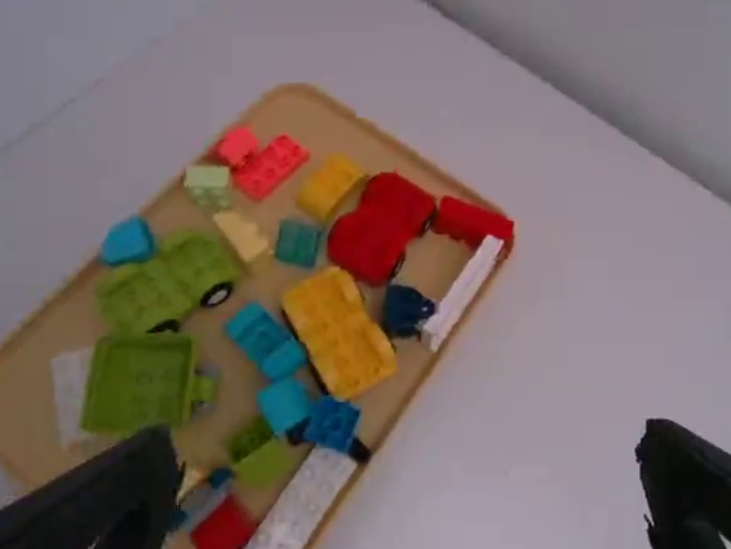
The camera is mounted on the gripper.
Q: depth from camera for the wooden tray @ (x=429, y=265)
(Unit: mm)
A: It's about 432 millimetres away.
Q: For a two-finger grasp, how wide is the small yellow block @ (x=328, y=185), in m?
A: I'd say 0.036 metres.
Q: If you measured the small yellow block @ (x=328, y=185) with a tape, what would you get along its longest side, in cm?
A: My estimate is 6.1 centimetres.
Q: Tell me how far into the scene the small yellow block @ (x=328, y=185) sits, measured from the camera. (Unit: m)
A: The small yellow block @ (x=328, y=185) sits about 0.427 metres away.
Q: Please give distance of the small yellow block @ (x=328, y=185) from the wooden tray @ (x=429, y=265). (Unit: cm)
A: Around 10.9 centimetres.
